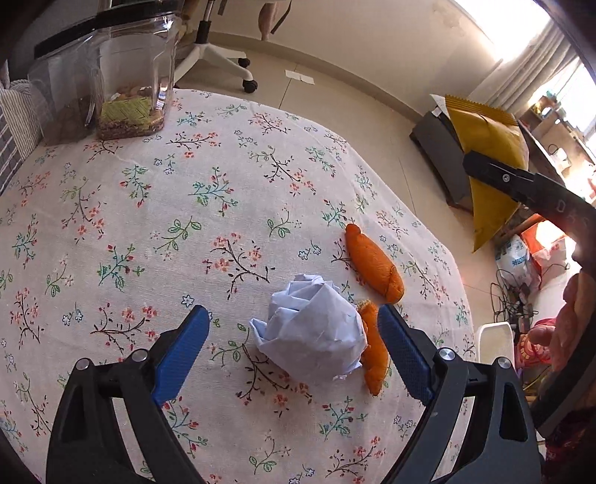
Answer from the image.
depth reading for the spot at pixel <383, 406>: 15.6 cm
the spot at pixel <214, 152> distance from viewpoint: 22.0 cm
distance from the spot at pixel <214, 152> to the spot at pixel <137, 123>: 10.4 cm
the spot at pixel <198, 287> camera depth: 15.9 cm
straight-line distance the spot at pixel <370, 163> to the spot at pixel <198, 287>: 83.2 cm
